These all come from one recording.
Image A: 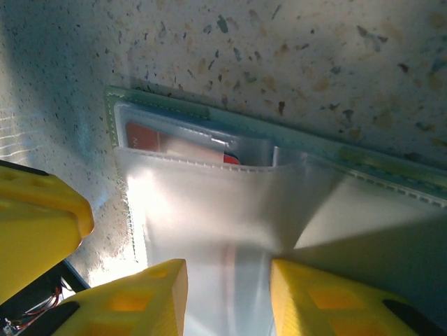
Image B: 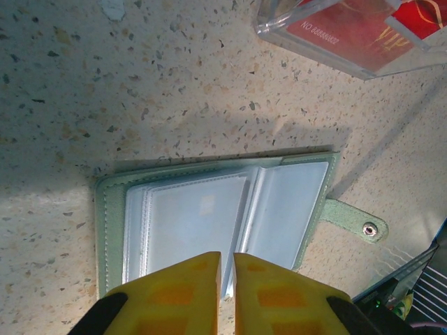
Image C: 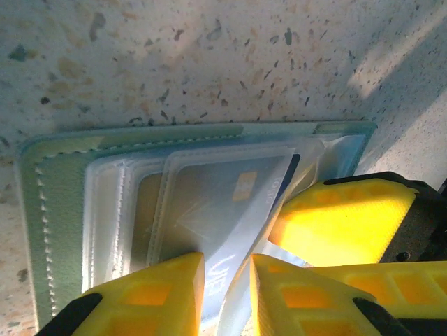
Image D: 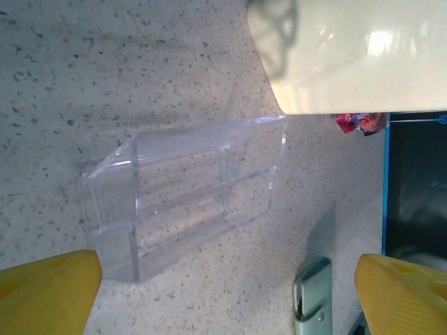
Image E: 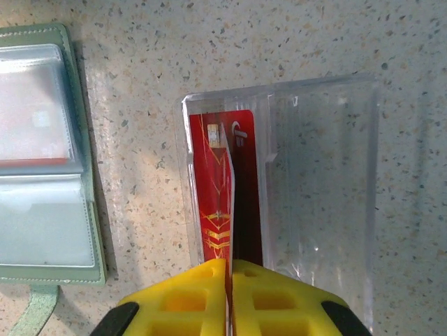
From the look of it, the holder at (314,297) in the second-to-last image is 12.5 in from the camera.
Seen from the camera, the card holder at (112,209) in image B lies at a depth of 4.2 in.
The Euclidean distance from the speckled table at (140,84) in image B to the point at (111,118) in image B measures 0.6 in.
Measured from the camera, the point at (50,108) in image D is 5.1 in away.
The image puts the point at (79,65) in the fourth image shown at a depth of 5.4 in.
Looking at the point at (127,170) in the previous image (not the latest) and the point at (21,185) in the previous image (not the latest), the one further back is the point at (127,170) in the previous image (not the latest).
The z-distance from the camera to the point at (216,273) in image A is 4.3 in.
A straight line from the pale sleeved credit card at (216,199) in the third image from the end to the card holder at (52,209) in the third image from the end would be 1.9 in long.
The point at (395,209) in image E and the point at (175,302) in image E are 5.4 in apart.
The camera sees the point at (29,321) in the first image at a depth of 12.9 in.
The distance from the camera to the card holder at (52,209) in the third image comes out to 2.5 in.
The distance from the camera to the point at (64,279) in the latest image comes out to 7.1 in.
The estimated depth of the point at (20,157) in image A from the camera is 11.5 in.
